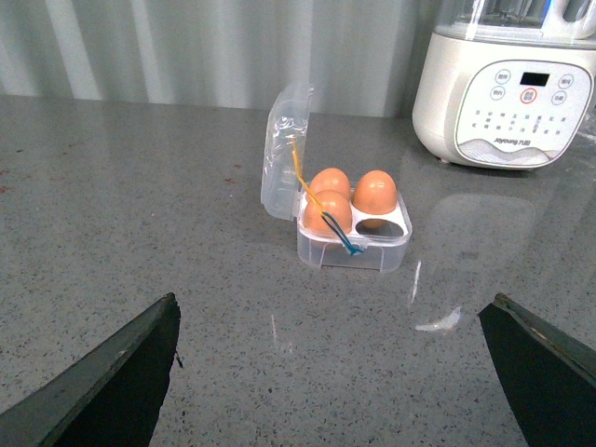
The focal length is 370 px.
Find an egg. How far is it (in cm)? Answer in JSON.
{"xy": [331, 179], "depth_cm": 34.7}
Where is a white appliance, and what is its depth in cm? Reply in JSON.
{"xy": [504, 98], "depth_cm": 45.1}
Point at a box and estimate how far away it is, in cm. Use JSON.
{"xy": [384, 246], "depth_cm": 30.7}
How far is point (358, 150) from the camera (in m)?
0.580
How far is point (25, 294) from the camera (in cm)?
28.2
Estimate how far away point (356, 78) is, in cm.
71.7
